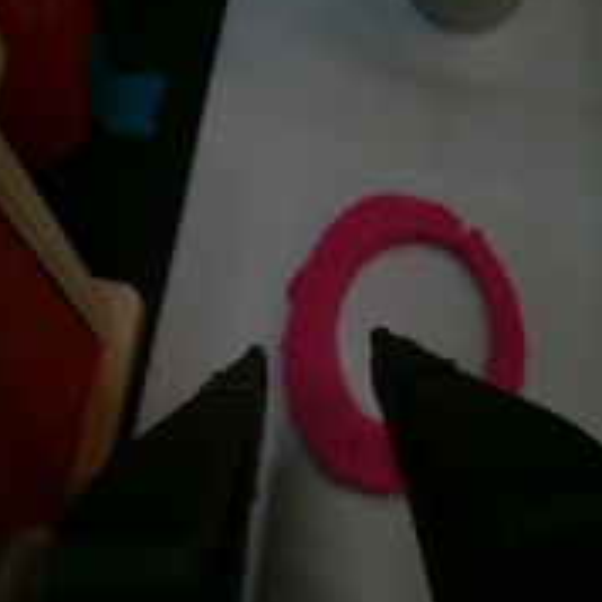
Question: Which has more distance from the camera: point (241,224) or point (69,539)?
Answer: Looks like point (241,224).

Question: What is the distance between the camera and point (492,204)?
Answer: The camera is 0.201 m from point (492,204).

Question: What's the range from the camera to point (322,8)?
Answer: The camera is 0.228 m from point (322,8).

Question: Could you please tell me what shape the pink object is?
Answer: It is an oval ring with an open middle.

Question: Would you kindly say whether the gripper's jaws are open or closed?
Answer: They are open.

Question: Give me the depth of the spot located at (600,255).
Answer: Close to 0.193 m.

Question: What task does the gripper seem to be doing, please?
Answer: It appears to be reaching towards the pink object on the white surface, perhaps to pick it up.

